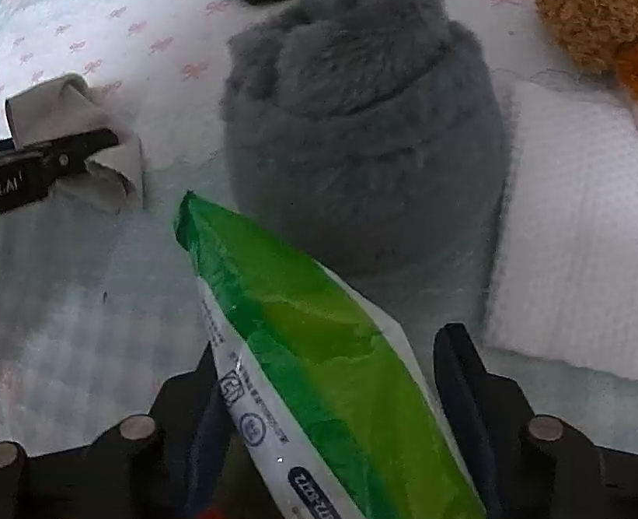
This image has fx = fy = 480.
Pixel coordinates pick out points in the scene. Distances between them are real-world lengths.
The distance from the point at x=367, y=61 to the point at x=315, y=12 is 2.4 cm.
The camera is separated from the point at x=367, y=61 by 10.6 cm.
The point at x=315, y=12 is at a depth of 11.4 cm.
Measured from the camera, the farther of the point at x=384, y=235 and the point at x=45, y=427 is the point at x=45, y=427.
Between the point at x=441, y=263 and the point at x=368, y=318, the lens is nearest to the point at x=368, y=318.
